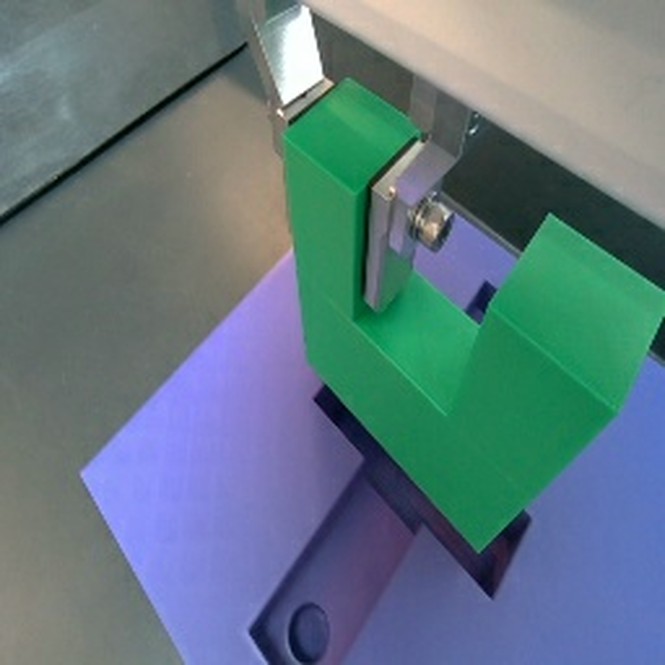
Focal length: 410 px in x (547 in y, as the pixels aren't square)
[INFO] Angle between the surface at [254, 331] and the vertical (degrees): 89 degrees
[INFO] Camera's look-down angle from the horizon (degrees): 57 degrees
